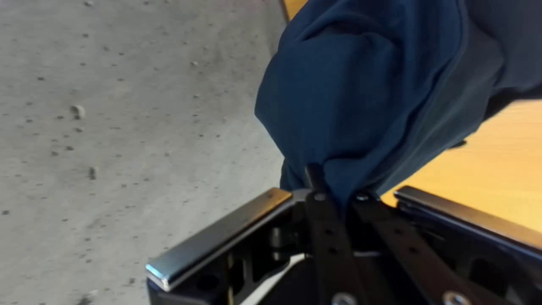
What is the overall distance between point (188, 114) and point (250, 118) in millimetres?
98

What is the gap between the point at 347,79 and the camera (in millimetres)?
145

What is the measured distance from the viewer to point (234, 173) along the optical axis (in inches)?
14.66

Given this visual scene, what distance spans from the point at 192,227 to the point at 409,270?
28.4cm

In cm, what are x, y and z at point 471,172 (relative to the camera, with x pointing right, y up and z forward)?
(29.2, -2.8, 45.2)

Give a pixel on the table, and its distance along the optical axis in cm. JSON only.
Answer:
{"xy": [487, 165], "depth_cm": 43.4}

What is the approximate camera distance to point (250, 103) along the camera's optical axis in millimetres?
388

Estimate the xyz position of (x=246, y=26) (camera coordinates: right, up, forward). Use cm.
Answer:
(-2.9, 15.1, 36.7)

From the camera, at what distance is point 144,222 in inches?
11.34

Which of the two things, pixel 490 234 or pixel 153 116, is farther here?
pixel 153 116

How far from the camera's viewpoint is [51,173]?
227mm

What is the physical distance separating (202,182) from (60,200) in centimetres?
13.0

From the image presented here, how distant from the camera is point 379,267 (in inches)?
3.58

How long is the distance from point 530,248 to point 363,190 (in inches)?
2.28

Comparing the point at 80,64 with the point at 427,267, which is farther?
the point at 80,64

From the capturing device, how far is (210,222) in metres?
0.353

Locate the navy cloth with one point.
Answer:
(334, 93)

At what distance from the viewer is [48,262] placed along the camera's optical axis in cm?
23.2

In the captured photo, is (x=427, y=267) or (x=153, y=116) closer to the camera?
(x=427, y=267)

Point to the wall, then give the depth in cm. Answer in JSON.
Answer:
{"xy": [127, 127], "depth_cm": 26.6}
